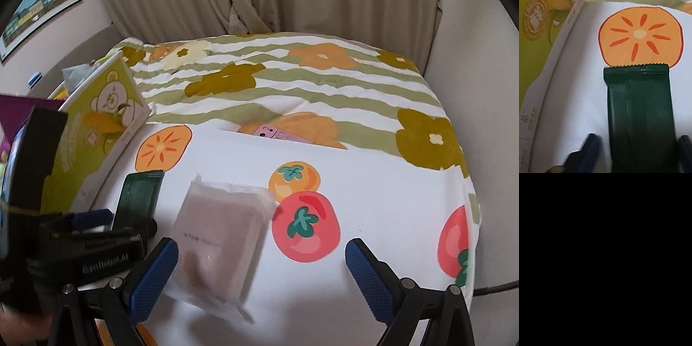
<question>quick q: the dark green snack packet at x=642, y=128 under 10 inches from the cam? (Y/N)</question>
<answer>Y</answer>
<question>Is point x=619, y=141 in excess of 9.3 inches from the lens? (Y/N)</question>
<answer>N</answer>
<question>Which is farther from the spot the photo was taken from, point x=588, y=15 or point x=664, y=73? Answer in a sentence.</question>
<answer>My answer is point x=588, y=15.</answer>
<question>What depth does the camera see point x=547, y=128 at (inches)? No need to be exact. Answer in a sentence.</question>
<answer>It's 5 inches away.</answer>
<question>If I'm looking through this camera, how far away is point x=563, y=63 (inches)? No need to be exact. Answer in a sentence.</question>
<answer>It's about 5 inches away.</answer>
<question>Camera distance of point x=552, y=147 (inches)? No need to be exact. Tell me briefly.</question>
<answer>4 inches or so.</answer>
